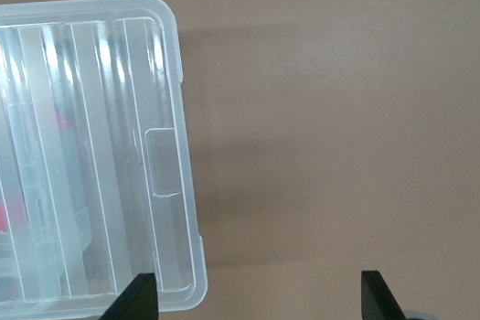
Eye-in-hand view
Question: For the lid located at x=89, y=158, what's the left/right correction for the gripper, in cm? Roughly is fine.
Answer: Left: 24cm.

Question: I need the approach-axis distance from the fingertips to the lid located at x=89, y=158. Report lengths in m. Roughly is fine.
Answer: 0.30m.

